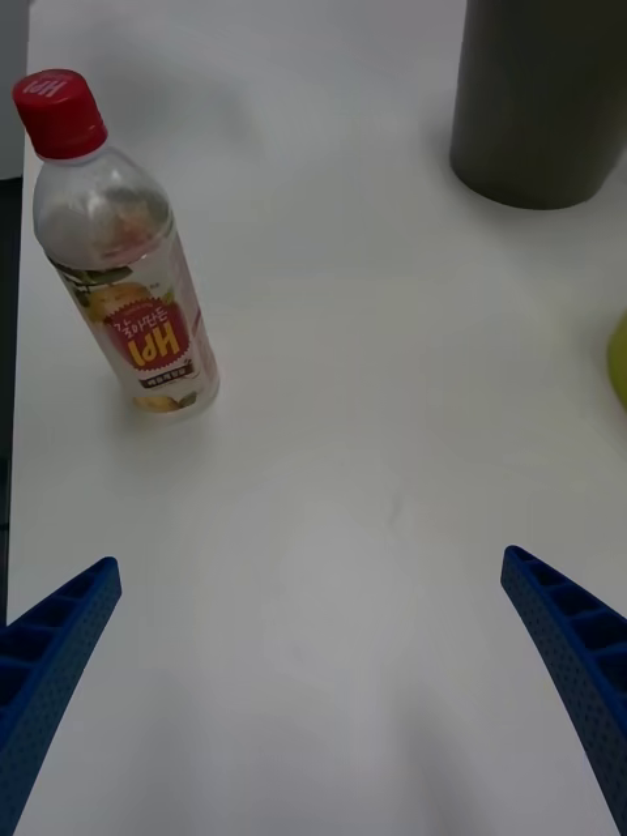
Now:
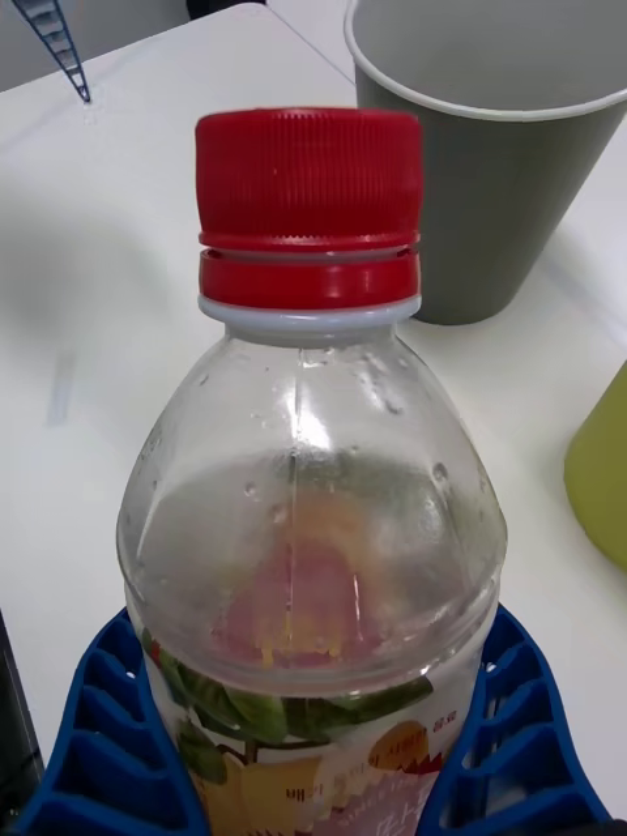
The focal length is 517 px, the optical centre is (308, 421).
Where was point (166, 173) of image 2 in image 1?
[279, 53]
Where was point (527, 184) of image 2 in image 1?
out of view
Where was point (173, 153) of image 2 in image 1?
[289, 41]
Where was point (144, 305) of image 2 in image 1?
[228, 140]
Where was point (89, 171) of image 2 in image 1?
[209, 42]
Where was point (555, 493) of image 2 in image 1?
[596, 357]
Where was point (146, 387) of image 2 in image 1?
[210, 197]
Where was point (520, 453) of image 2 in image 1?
[566, 318]
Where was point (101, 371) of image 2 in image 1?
[172, 179]
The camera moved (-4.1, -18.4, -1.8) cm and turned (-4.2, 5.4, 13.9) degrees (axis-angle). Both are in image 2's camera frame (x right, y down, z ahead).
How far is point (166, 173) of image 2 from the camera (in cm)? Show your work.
Same point in image 1: (279, 53)
Lens distortion: too large to triangulate
Depth by eye ≈ 61.7 cm
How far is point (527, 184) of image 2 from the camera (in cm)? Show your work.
Same point in image 1: out of view, so can't triangulate
Depth by eye ≈ 33.2 cm
